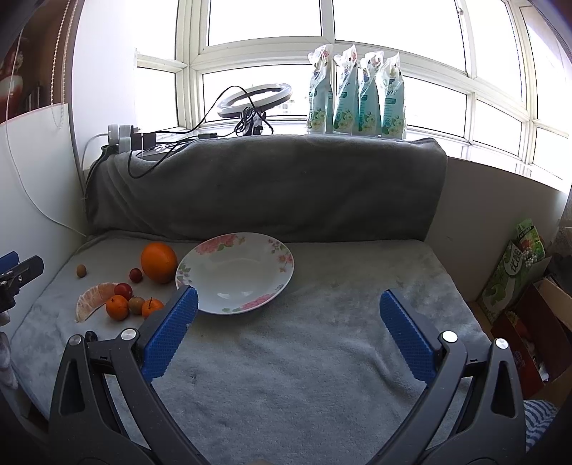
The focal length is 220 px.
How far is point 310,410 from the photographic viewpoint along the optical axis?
0.507 feet

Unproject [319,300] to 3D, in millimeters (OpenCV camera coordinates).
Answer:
(44, 103, 289)

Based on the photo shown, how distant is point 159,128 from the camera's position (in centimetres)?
83.0

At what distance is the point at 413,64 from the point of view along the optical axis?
78.2cm

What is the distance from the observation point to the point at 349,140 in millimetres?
327

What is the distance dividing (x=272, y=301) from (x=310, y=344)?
0.086m

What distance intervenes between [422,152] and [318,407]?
39.9 cm

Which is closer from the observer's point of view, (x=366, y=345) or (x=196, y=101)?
(x=366, y=345)

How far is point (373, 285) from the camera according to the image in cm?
30.5

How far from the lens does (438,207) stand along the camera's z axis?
38.0cm

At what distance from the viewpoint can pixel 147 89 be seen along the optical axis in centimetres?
66.5

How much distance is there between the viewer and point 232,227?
407 mm

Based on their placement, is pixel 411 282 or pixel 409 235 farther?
pixel 409 235

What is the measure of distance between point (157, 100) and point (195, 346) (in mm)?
1016

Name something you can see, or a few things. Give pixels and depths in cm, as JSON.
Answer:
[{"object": "grey blanket-draped ledge", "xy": [265, 186], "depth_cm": 36.4}, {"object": "plate", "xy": [272, 250], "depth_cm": 35.7}]

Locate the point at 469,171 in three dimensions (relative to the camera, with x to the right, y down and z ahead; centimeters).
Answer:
(38.6, -11.4, 33.8)

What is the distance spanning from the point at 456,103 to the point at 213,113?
1427 millimetres

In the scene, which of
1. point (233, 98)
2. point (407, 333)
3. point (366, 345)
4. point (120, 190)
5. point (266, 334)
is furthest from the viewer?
point (233, 98)
